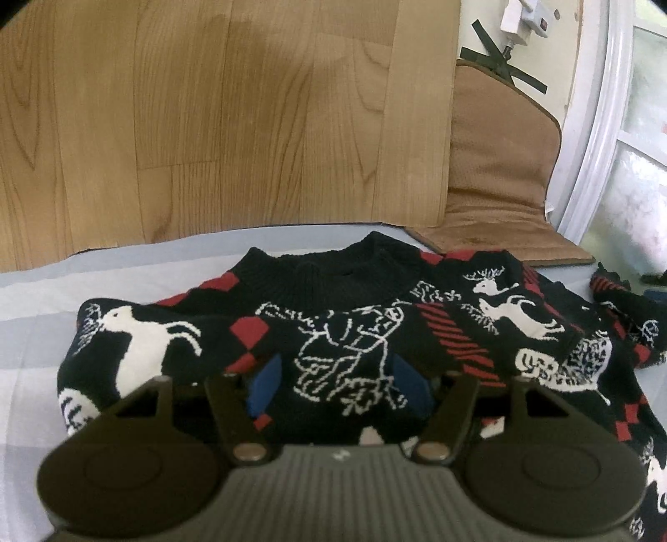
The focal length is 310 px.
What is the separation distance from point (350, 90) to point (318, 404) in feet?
0.984

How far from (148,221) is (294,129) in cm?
18.2

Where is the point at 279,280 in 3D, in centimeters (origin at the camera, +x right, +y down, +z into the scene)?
(-4.4, -0.3, 21.6)

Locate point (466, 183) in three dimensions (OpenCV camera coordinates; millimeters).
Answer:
(174, -142, 392)

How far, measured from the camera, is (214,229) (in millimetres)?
316

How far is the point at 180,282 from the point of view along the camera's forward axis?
230 mm

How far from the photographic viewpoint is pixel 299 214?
344mm

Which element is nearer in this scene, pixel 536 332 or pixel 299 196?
pixel 536 332

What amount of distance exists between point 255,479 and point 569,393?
189 mm

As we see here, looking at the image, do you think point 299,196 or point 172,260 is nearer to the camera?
point 172,260

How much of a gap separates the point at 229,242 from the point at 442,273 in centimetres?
20.2

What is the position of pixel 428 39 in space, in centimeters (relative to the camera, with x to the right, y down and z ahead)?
(10.2, -28.7, 26.8)

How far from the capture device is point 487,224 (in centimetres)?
40.9

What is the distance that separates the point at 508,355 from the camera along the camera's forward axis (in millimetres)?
168

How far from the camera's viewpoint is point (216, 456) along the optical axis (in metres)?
0.055

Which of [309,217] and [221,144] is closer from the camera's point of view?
[221,144]

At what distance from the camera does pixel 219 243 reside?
0.952ft

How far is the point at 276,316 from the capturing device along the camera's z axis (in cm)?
18.7

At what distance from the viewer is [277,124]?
0.916 feet

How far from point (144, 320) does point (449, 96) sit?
38.8cm

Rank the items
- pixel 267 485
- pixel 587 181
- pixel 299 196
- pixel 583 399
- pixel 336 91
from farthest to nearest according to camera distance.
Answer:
pixel 587 181 → pixel 299 196 → pixel 336 91 → pixel 583 399 → pixel 267 485

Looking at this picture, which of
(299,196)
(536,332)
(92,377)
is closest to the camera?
(92,377)

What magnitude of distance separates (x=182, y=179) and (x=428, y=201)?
29.0cm
